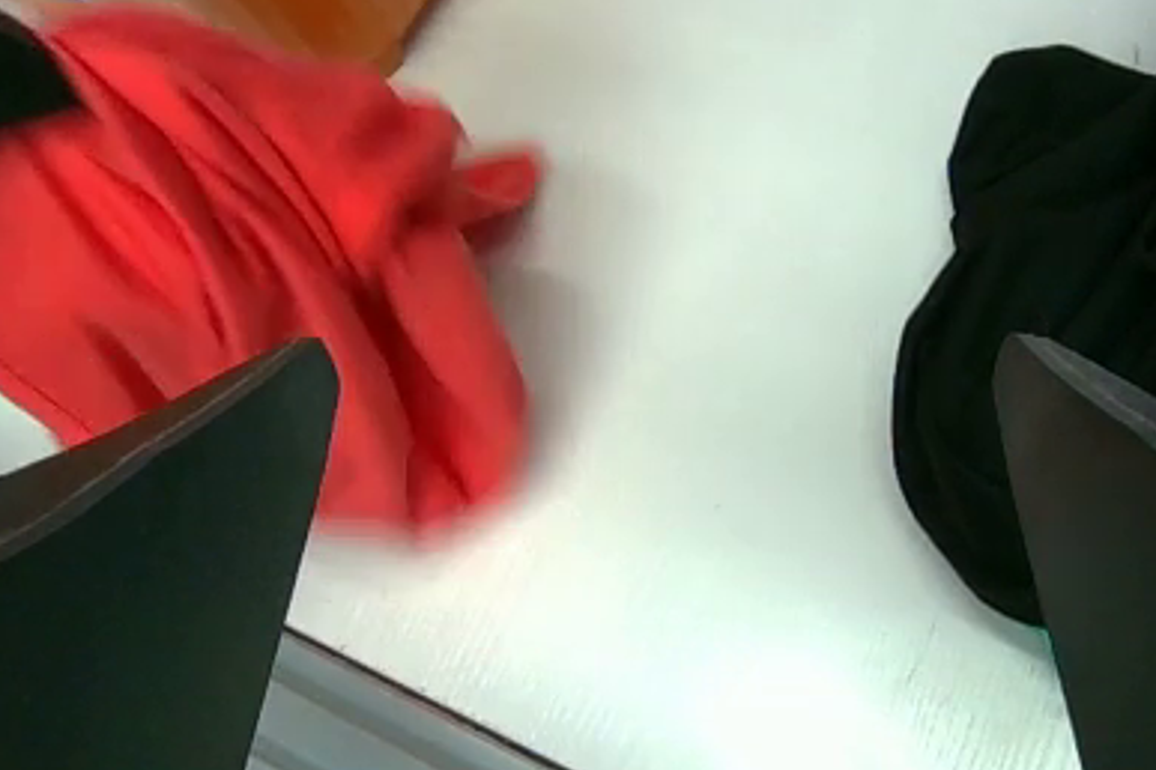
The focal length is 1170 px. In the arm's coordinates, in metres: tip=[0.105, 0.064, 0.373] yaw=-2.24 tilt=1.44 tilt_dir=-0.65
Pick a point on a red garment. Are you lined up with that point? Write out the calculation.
Red garment: at (237, 201)
Spot straight below the gripper: (856, 761)
Gap right in the picture ≈ -0.172 m
Gap up in the picture ≈ 0.145 m
Picture right, in the arm's axes = (cos(yaw), sin(yaw)) = (cos(-2.24), sin(-2.24)) = (-0.620, -0.784)
Picture up, in the arm's axes = (-sin(yaw), cos(yaw)) = (0.784, -0.620)
Move = gap right × picture right + gap up × picture up = -0.172 × (-0.620, -0.784) + 0.145 × (0.784, -0.620) = (0.220, 0.045) m
New position = tip + move = (0.105, 0.064) + (0.220, 0.045) = (0.325, 0.109) m
Length of the move = √(0.220² + 0.045²) = 0.225 m
Lined up (within 0.02 m)? 0.225 ≥ 0.02, so no
